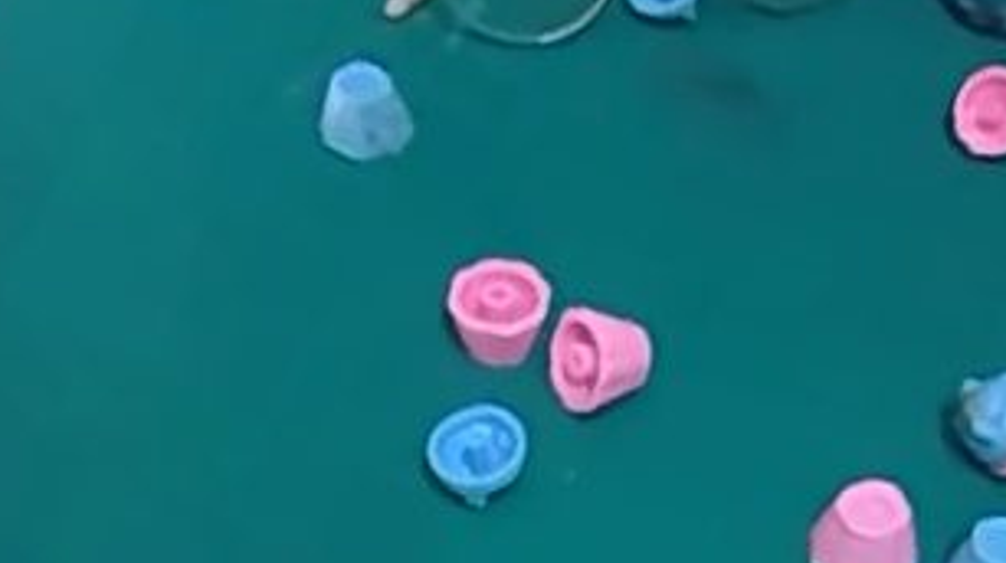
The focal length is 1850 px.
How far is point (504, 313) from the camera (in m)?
0.374
